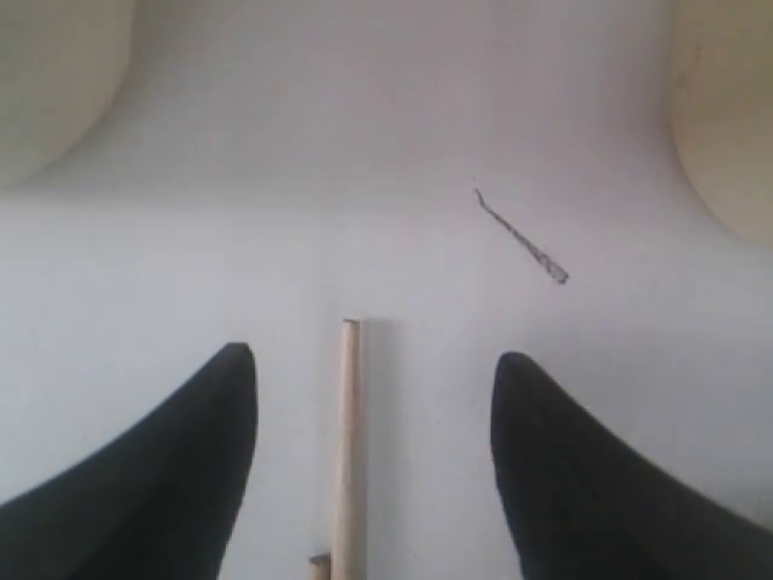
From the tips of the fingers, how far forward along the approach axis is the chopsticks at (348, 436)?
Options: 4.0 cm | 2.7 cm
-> 4.0 cm
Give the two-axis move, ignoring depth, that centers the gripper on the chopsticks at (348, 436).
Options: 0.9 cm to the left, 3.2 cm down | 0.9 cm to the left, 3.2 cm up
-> 0.9 cm to the left, 3.2 cm down
